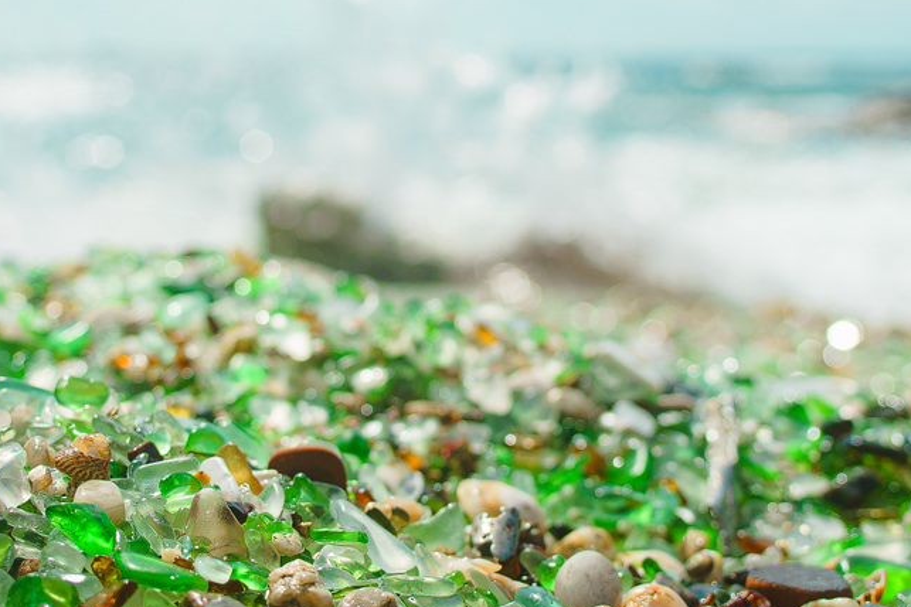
(1) From where this photo was taken, how far away is the dark rock formation near x=340, y=238? I need it in cm. Round it.
Solution: 269 centimetres.
